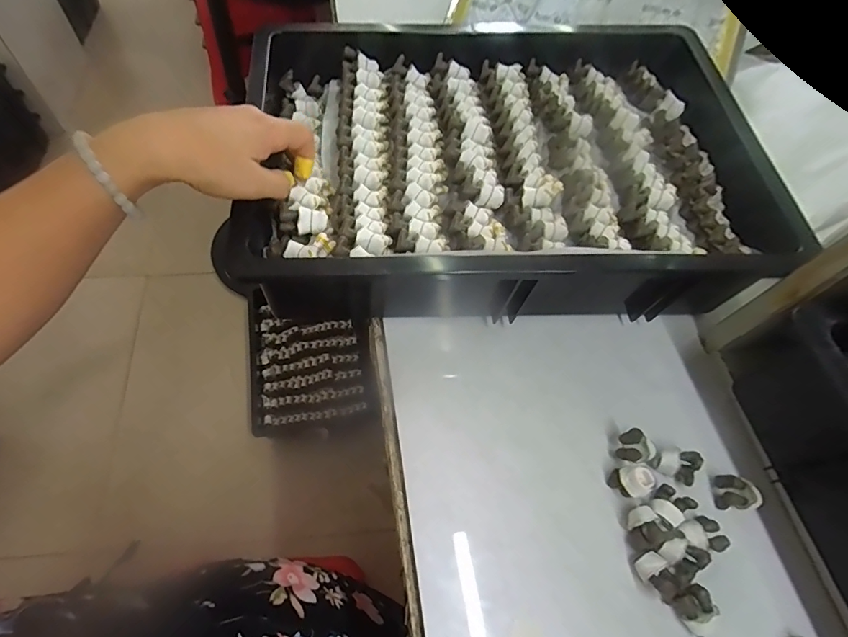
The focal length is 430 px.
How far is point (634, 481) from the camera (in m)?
0.32
